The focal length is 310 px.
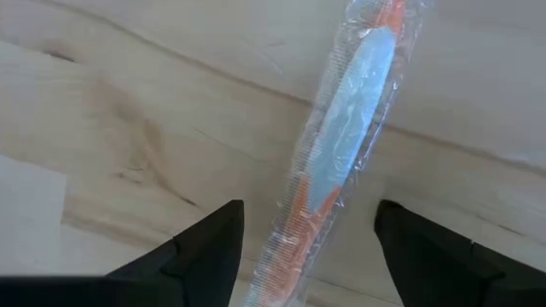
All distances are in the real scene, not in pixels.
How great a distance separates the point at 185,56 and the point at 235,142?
0.106 ft

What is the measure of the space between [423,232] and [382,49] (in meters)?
0.05

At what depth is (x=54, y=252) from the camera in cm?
12.5

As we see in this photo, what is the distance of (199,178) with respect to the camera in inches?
4.33

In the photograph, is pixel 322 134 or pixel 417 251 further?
pixel 322 134

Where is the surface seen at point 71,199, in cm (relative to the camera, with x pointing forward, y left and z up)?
(12.0, 7.6, -1.7)

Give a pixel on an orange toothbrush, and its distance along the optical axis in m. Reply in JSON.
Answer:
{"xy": [346, 140], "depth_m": 0.099}

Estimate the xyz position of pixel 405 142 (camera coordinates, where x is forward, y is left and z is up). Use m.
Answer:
(0.097, -0.041, 0.003)

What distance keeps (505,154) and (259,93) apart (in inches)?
3.07

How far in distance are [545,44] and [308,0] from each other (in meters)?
0.07

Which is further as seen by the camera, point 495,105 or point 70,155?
point 70,155

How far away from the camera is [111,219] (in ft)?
0.39

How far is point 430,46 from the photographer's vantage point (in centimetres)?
9.1

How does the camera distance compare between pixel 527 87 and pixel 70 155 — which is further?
pixel 70 155

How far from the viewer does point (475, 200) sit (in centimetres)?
9.6

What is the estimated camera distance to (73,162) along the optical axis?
0.12m

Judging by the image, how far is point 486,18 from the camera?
88 mm

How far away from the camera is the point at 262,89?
10.1 cm
